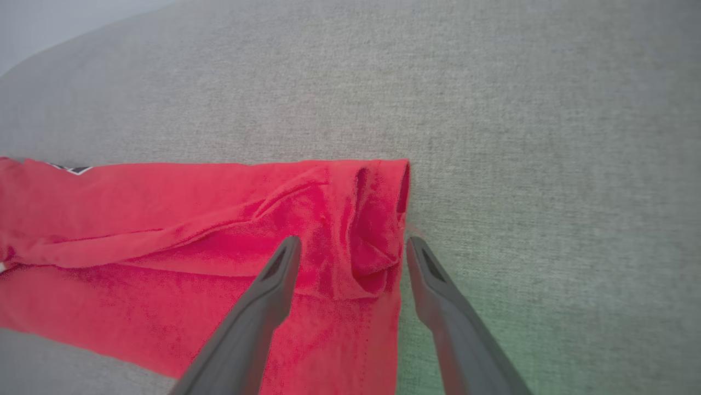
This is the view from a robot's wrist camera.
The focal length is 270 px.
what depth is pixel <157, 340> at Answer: 5.6 inches
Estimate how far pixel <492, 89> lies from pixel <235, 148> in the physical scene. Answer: 6.0 inches
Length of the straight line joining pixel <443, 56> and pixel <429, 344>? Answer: 6.0 inches
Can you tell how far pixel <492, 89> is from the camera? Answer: 5.5 inches
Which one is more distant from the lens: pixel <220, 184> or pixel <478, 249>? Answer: pixel <220, 184>
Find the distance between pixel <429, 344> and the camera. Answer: 4.4 inches
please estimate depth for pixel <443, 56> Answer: 6.1 inches
